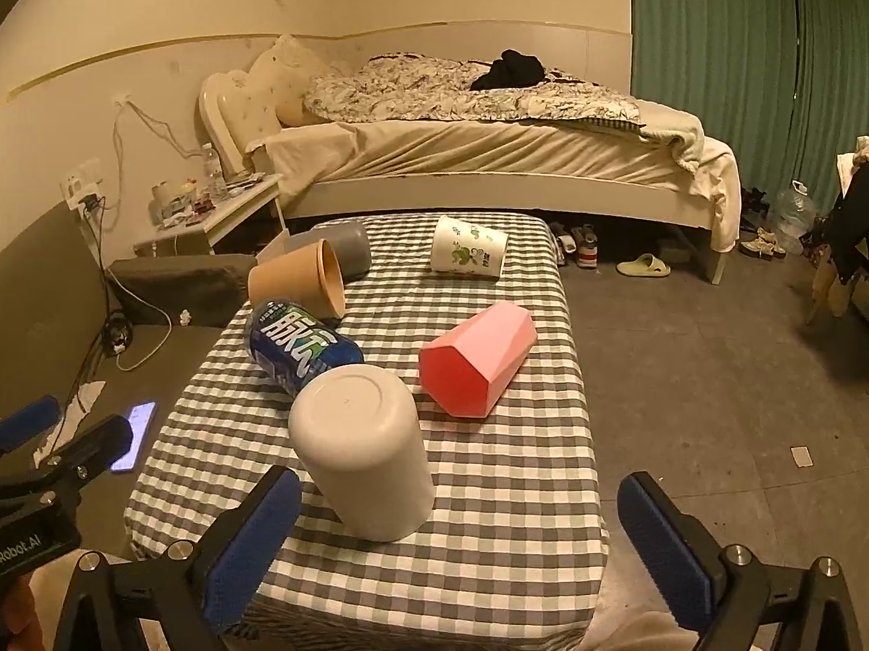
**Question:** To bring the camera into contact with one of the grey cup at (338, 249) or the pink cup at (477, 360), which needs less travel?
**Answer:** the pink cup

**Question:** If you trim the photo inward from its left edge, which gets cut off first, the pink cup at (477, 360) or the grey cup at (338, 249)?
**Answer:** the grey cup

**Question:** If the tan cup at (298, 283) got shoved away from the pink cup at (477, 360), would it move to the right from the camera's view?
**Answer:** no

**Question:** Would the blue bottle at (301, 348) have to move leftward in the picture to reach its centre?
**Answer:** no

**Question:** To centre the blue bottle at (301, 348) in the frame, would a left or right pan of the camera help?
**Answer:** left

**Question:** To help a person at the camera spot the tan cup at (298, 283), should I tell them it's left or right of the printed white cup at (468, 249)?
**Answer:** left

